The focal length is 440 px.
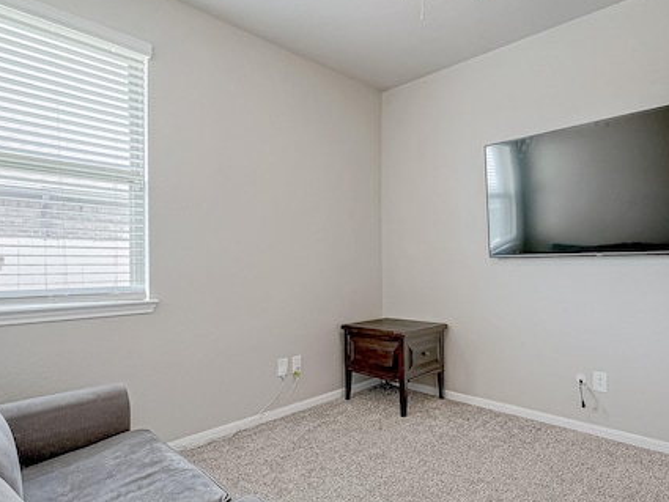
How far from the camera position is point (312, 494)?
205cm

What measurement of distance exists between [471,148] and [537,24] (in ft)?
2.89

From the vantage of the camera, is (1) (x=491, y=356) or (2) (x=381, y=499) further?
(1) (x=491, y=356)

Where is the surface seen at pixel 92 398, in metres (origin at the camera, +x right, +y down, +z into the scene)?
(-0.97, 0.60, 1.78)

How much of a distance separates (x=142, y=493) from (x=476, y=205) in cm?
275

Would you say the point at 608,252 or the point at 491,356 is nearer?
the point at 608,252

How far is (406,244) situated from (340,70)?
1510mm

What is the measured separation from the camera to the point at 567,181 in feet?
8.95

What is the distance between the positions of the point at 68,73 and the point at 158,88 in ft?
1.43

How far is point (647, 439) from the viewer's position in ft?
8.14

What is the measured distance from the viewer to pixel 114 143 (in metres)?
2.40

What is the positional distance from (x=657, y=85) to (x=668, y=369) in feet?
5.30

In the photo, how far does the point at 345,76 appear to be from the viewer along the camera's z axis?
3.62 meters

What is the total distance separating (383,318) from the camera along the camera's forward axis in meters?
3.82

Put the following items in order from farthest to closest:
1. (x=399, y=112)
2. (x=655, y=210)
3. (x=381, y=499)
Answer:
(x=399, y=112) → (x=655, y=210) → (x=381, y=499)

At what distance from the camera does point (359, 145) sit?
374cm

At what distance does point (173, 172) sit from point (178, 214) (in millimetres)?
246

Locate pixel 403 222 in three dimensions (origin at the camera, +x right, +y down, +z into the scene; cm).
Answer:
(60, -24, 376)

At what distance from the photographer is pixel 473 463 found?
7.68 ft

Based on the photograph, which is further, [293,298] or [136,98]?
[293,298]

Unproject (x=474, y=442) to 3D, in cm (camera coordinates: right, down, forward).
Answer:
(85, 116, 260)

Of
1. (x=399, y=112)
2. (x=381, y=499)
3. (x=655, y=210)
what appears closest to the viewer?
(x=381, y=499)

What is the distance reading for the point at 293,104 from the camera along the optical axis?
3.23 metres
